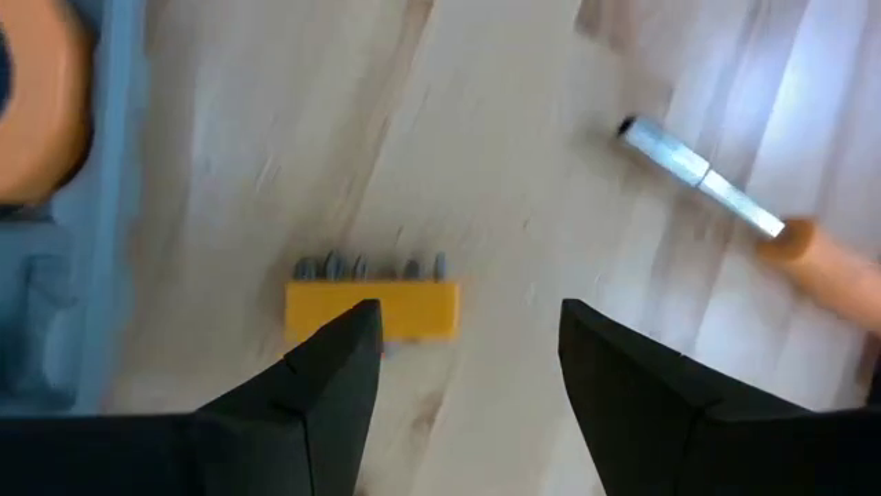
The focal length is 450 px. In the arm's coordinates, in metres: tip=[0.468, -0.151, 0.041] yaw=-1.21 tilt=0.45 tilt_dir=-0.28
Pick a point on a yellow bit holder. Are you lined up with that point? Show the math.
Yellow bit holder: pixel (419, 310)
Going straight down, the gripper lands at: (456, 309)
Error right in the picture ≈ -0.010 m
Error up in the picture ≈ 0.001 m
Picture right, in the arm's axes = (cos(yaw), sin(yaw)) = (cos(-1.21), sin(-1.21)) = (0.353, -0.936)
Picture up, in the arm's axes = (-sin(yaw), cos(yaw)) = (0.936, 0.353)
Move = error right × picture right + error up × picture up = -0.010 × (0.353, -0.936) + 0.001 × (0.936, 0.353) = (-0.003, 0.010) m
Target = tip + move = (0.468, -0.151) + (-0.003, 0.010) = (0.465, -0.141) m
Length of the move = √((-0.003)² + 0.010²) = 0.010 m
Lined up (within 0.02 m)? 0.010 < 0.02, so yes
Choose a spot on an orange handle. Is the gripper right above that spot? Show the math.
Orange handle: pixel (830, 276)
Going straight down, the gripper lands at: (456, 309)
Error right in the picture ≈ 0.149 m
Error up in the picture ≈ 0.007 m
Picture right, in the arm's axes = (cos(yaw), sin(yaw)) = (cos(-1.21), sin(-1.21)) = (0.353, -0.936)
Picture up, in the arm's axes = (-sin(yaw), cos(yaw)) = (0.936, 0.353)
Move = error right × picture right + error up × picture up = 0.149 × (0.353, -0.936) + 0.007 × (0.936, 0.353) = (0.059, -0.137) m
Target = tip + move = (0.468, -0.151) + (0.059, -0.137) = (0.527, -0.288) m
Length of the move = √(0.059² + (-0.137)²) = 0.149 m
Lined up (within 0.02 m)? 0.149 ≥ 0.02, so no
